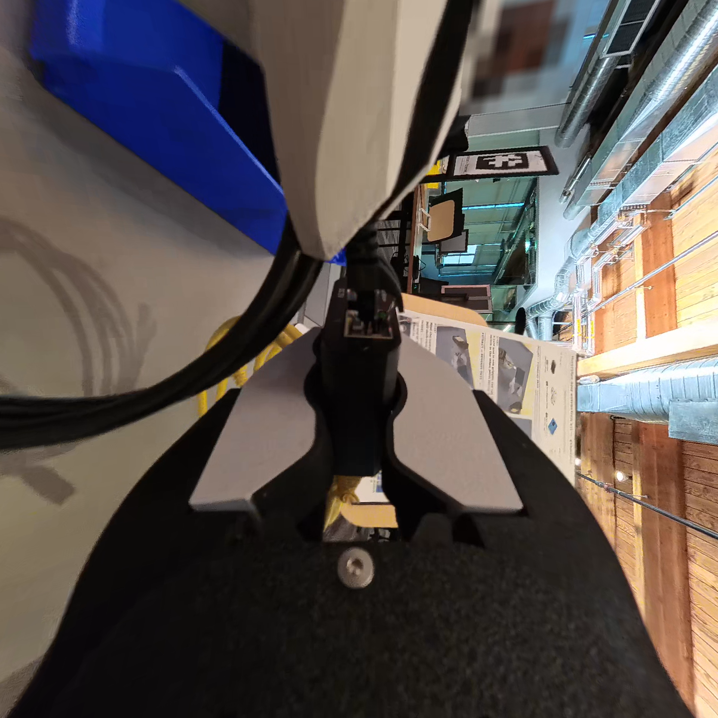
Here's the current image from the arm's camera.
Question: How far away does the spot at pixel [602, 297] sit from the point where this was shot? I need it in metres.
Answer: ~4.33 m.

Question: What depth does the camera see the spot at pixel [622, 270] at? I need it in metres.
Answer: ~4.32 m.

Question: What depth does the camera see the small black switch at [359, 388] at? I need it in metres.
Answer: ~0.08 m.

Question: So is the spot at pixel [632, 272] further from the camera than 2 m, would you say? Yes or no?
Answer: Yes.

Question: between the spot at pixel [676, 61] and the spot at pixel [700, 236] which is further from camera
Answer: The spot at pixel [700, 236].

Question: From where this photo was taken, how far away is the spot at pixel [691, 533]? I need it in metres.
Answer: ~3.03 m.

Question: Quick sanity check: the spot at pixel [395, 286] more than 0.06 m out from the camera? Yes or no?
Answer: Yes.

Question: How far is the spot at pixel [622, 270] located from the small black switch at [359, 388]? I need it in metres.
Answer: ~5.82 m.

